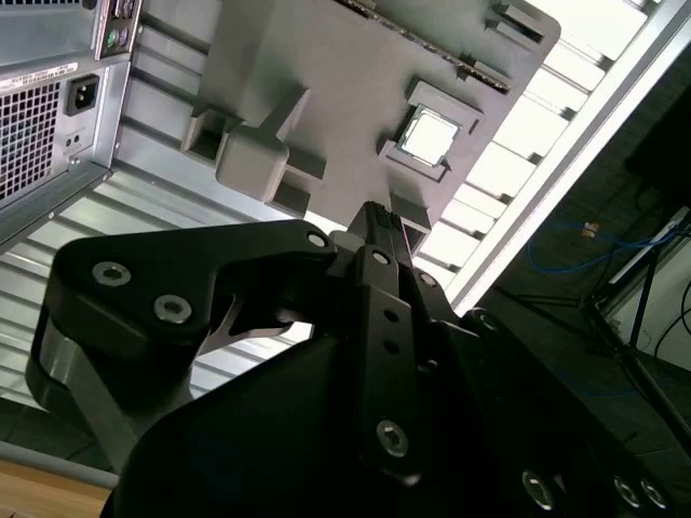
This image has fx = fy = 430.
The straight-line distance between the cpu located at (429, 136) and the surface at (160, 247) is 10.5 in.
The camera's distance to the surface at (121, 149) comes out to 13.9 in.
The surface at (531, 37) lies at roughly 10.9 in from the camera.
From the viewpoint of this photo, the cpu located at (429, 136) is 12.5 in away.
